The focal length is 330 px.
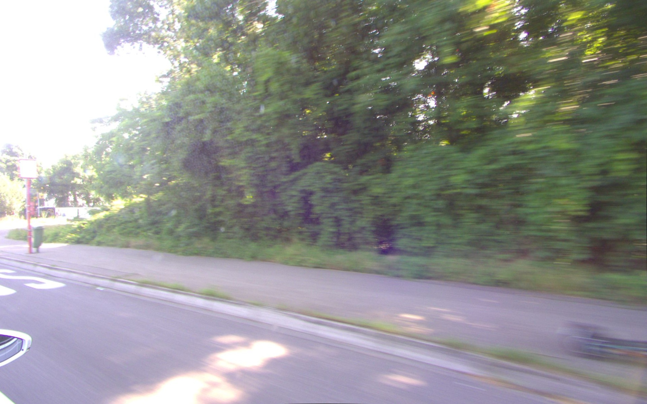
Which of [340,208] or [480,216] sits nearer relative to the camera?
[480,216]

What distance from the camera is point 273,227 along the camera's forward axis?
1052 cm

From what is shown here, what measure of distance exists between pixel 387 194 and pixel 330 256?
7.33 ft

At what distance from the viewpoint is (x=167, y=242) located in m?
11.4

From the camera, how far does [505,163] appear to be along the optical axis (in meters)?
6.61

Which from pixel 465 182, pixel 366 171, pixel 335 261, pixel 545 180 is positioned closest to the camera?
pixel 545 180

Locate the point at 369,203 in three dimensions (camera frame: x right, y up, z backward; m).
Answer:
(1.21, 0.13, -8.87)

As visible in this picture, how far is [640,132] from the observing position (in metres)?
5.15

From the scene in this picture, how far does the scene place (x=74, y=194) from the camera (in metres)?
41.7

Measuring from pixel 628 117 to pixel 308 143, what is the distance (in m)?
7.21

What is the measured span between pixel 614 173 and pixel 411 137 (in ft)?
14.5

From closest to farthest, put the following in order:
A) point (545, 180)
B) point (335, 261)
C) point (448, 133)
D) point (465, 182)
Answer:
point (545, 180), point (465, 182), point (335, 261), point (448, 133)

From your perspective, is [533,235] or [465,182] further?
[465,182]

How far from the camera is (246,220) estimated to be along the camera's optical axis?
10397 millimetres

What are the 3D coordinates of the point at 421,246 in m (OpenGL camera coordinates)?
(2.29, -0.85, -7.72)

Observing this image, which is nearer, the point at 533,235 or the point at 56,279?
the point at 533,235

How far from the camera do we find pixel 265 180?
10.2m

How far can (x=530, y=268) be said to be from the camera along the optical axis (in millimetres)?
5993

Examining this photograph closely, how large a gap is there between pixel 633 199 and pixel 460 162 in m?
2.92

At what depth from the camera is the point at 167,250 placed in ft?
36.8

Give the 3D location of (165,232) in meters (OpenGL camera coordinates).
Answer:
(-6.16, -0.93, -12.87)

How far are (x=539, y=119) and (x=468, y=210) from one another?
2600mm

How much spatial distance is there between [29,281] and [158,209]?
307 inches
